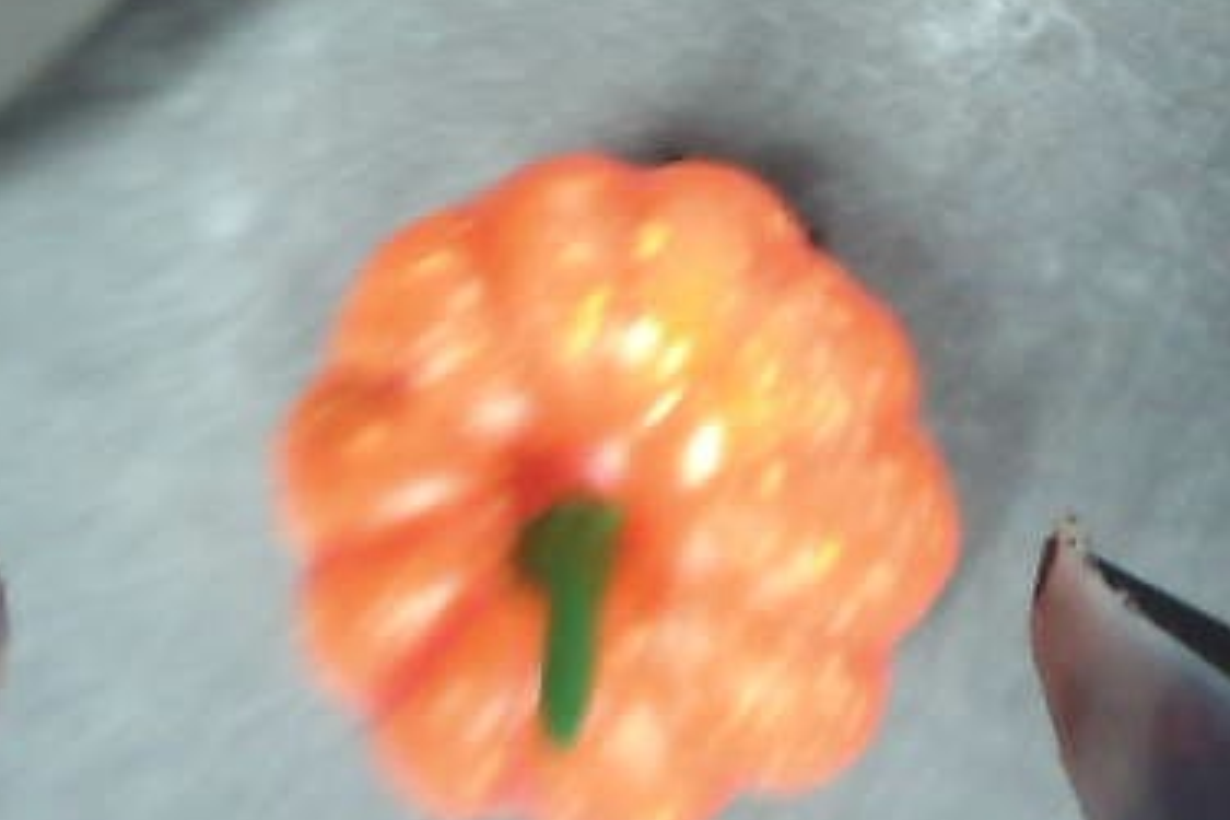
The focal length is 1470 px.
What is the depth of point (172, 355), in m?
0.223
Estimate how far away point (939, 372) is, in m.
0.213
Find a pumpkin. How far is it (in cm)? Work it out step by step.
Pixel: (621, 496)
Edges: (304, 638), (916, 368)
Apparent span = √((916 − 304)² + (638 − 368)²) = 669 px
Physical span ≈ 7.8 cm
Distance from the camera = focal length × physical span / apparent span = 1470 × 7.8 / 669 = 17.1 cm
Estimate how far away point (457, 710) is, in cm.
16.7
